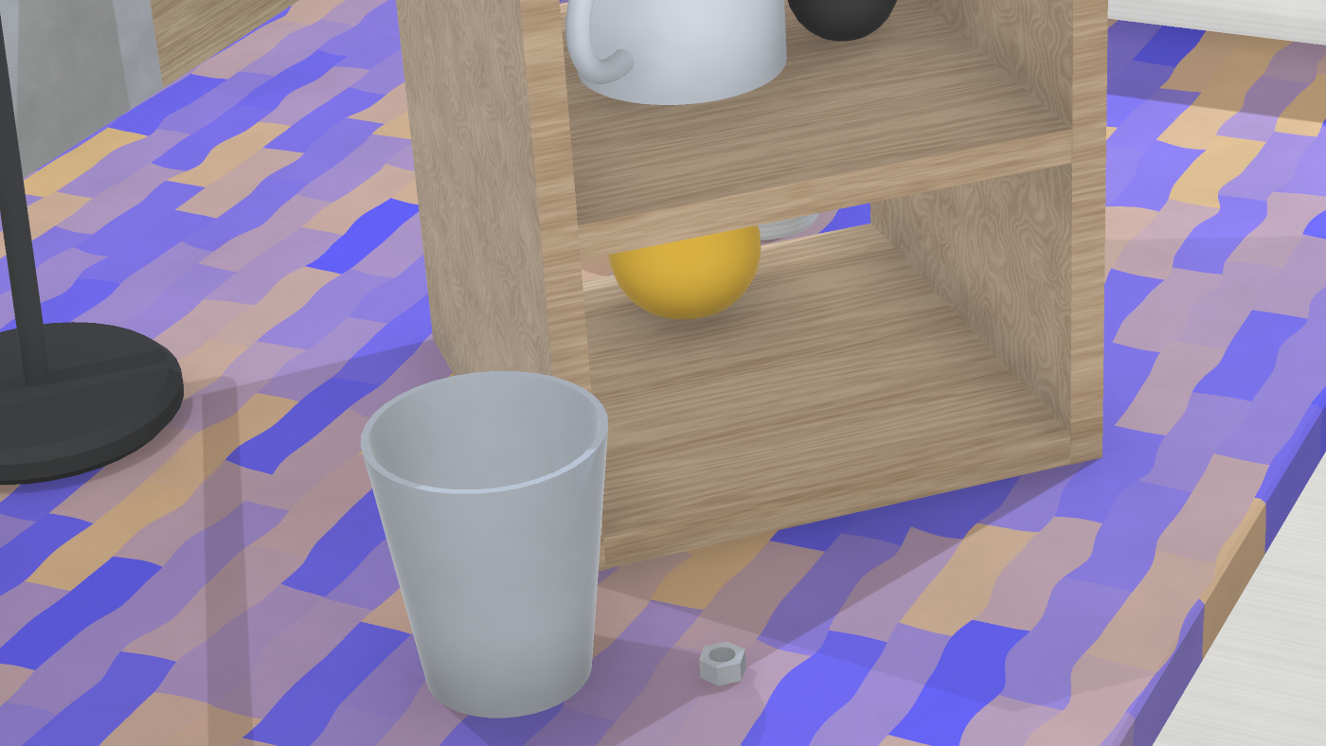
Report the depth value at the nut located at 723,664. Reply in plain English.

1.12 meters or so.

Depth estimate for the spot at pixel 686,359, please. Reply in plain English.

I'd say 1.33 meters.

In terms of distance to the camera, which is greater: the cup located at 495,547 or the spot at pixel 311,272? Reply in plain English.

The spot at pixel 311,272 is further away.

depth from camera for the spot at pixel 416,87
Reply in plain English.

It's 1.31 meters away.

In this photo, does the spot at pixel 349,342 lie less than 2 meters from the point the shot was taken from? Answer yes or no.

yes

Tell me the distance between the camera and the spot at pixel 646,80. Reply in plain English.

I'd say 1.22 meters.

